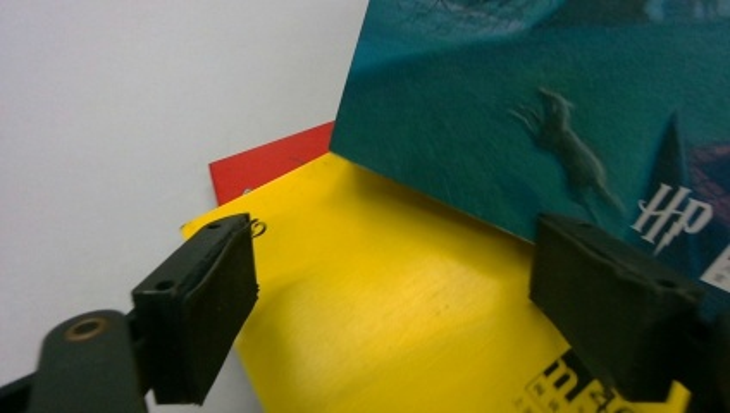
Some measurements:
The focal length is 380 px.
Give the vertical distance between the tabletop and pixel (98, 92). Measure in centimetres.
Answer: ~0.0 cm.
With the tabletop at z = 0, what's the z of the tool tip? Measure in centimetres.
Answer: ~3.3 cm.
